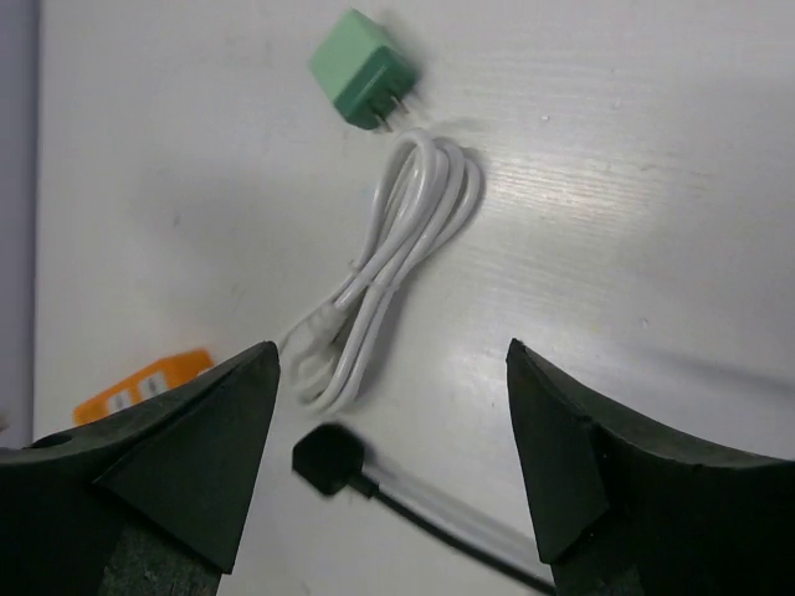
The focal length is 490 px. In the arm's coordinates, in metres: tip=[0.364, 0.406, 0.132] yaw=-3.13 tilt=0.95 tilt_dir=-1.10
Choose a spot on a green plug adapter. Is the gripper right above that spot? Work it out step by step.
Green plug adapter: pixel (363, 73)
Spot straight below the gripper: (513, 322)
Offset right in the image ≈ -0.067 m
Offset up in the image ≈ 0.124 m
Image right, in the arm's axes = (cos(yaw), sin(yaw)) = (cos(-3.13), sin(-3.13)) = (-1.000, -0.012)
Image up, in the arm's axes = (-sin(yaw), cos(yaw)) = (0.012, -1.000)
Move = offset right · image right + offset up · image up = -0.067 · (-1.000, -0.012) + 0.124 · (0.012, -1.000) = (0.068, -0.123) m
New position = tip + move = (0.364, 0.406) + (0.068, -0.123) = (0.432, 0.283) m
Length of the move = √(0.068² + (-0.123)²) = 0.141 m
Lined up (within 0.02 m)? 0.141 ≥ 0.02, so no
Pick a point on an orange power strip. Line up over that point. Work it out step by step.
Orange power strip: pixel (172, 371)
Spot straight below the gripper: (513, 322)
Offset right in the image ≈ -0.234 m
Offset up in the image ≈ -0.044 m
Image right, in the arm's axes = (cos(yaw), sin(yaw)) = (cos(-3.13), sin(-3.13)) = (-1.000, -0.012)
Image up, in the arm's axes = (-sin(yaw), cos(yaw)) = (0.012, -1.000)
Move = offset right · image right + offset up · image up = -0.234 · (-1.000, -0.012) + (-0.044) · (0.012, -1.000) = (0.233, 0.047) m
New position = tip + move = (0.364, 0.406) + (0.233, 0.047) = (0.597, 0.453) m
Length of the move = √(0.233² + 0.047²) = 0.238 m
Lined up already (within 0.02 m)? 0.238 ≥ 0.02, so no
